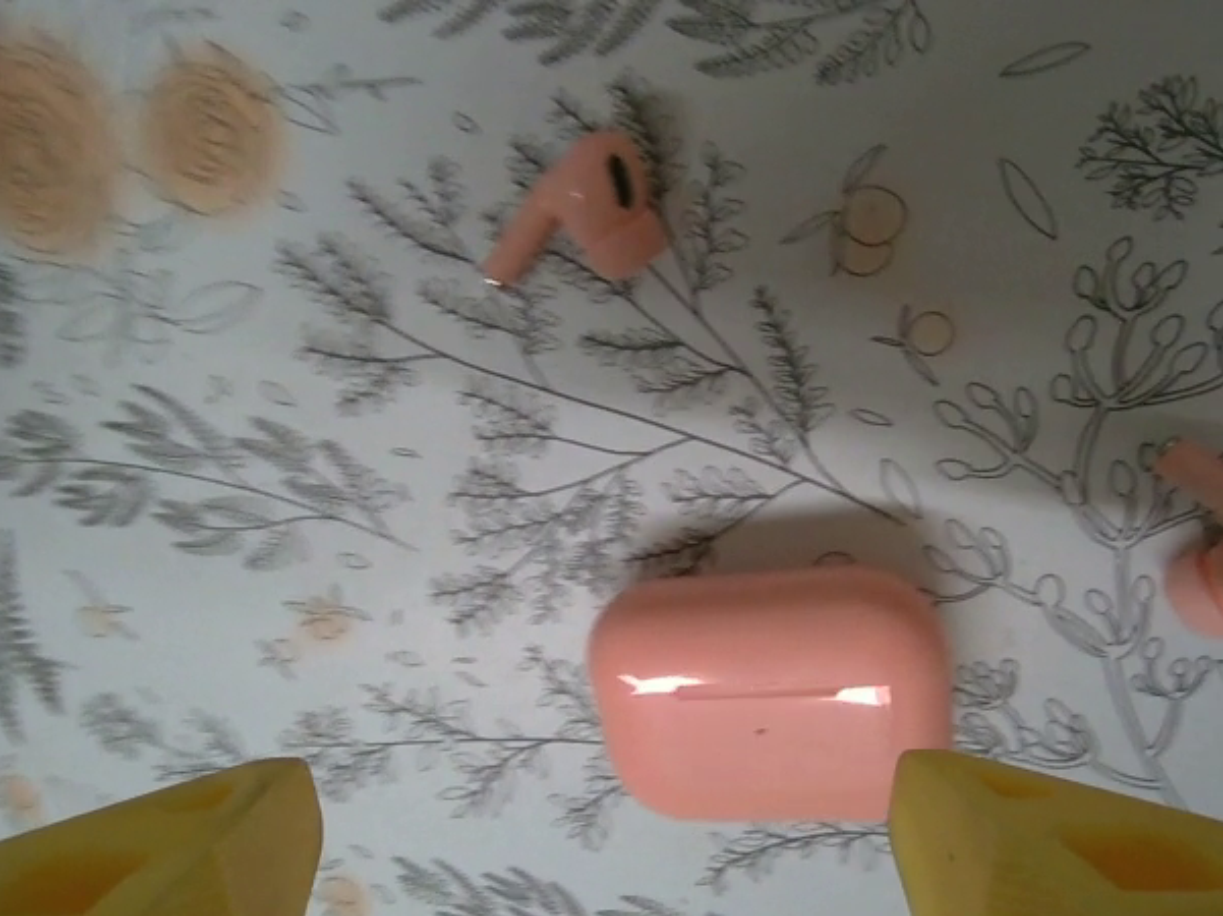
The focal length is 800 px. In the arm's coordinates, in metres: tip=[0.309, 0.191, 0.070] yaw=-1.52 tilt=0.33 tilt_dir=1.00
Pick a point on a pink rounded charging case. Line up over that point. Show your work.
Pink rounded charging case: at (764, 697)
Spot straight below the gripper: (666, 648)
Gap right in the image: about 0.016 m
Gap up in the image: about -0.007 m
Image right, in the arm's axes = (cos(yaw), sin(yaw)) = (cos(-1.52), sin(-1.52)) = (0.051, -0.999)
Image up, in the arm's axes = (-sin(yaw), cos(yaw)) = (0.999, 0.051)
Move = gap right * image right + gap up * image up = 0.016 * (0.051, -0.999) + (-0.007) * (0.999, 0.051) = (-0.006, -0.016) m
New position = tip + move = (0.309, 0.191) + (-0.006, -0.016) = (0.303, 0.175) m
Distance to move = sqrt((-0.006)^2 + (-0.016)^2) = 0.017 m
Lined up before the move (within 0.02 m)? 0.017 < 0.02, so yes
